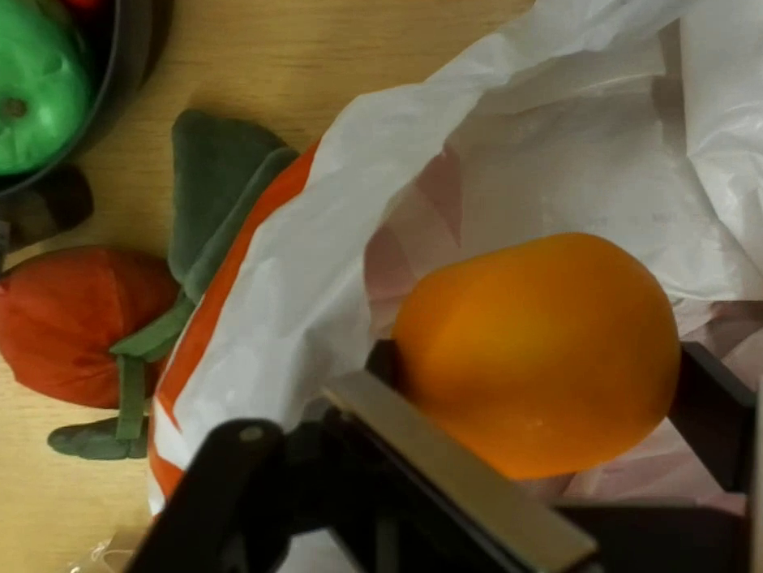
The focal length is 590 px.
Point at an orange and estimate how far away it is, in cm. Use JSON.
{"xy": [534, 332], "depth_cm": 13.4}
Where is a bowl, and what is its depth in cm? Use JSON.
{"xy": [123, 36], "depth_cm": 21.9}
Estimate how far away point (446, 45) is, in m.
0.262
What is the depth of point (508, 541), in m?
0.073
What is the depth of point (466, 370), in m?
0.135
